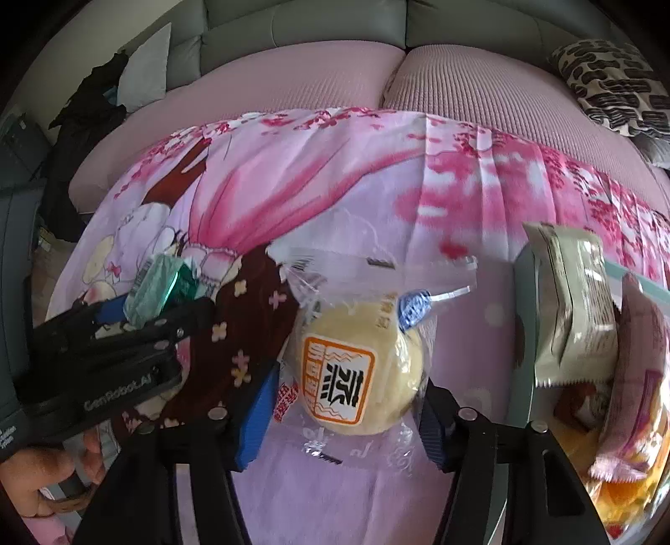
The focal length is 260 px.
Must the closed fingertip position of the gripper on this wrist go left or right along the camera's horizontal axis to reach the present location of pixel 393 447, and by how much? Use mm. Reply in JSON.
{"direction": "right", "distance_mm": 24}

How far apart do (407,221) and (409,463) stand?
0.462 feet

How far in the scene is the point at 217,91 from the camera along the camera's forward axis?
0.388 metres

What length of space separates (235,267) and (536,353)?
18.1cm

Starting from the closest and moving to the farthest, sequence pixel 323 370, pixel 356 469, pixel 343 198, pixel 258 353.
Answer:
pixel 323 370 → pixel 356 469 → pixel 258 353 → pixel 343 198

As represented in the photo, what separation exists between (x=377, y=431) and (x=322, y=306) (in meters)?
0.051

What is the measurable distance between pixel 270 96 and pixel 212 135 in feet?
0.482

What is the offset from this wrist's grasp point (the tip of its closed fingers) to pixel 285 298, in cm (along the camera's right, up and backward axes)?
(-3.3, 3.5, -2.1)

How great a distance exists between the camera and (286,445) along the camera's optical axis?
117 mm

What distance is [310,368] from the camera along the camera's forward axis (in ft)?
0.290

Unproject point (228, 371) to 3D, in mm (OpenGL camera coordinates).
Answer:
(-66, -45, -138)

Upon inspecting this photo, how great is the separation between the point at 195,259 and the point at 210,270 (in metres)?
0.020

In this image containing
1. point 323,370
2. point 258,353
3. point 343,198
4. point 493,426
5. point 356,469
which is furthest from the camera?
point 343,198

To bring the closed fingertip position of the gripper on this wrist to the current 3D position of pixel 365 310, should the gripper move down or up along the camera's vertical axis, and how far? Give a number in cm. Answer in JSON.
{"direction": "up", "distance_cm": 3.1}

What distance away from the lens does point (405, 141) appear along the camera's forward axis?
0.627ft

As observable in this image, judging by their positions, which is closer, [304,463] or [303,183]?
[304,463]

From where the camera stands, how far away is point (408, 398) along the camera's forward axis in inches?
3.33

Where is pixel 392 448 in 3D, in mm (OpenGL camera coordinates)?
(24, -70, -102)

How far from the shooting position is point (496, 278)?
0.437 feet

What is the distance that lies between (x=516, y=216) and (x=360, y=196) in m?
0.115

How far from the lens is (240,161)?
20.8 cm

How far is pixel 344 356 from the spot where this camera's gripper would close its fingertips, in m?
0.047

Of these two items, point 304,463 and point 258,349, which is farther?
point 258,349

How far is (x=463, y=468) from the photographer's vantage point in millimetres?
50

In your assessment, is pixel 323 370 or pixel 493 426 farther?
pixel 323 370

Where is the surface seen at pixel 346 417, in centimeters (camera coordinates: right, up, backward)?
(0.2, -4.4, -8.5)

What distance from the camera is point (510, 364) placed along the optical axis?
0.373 ft
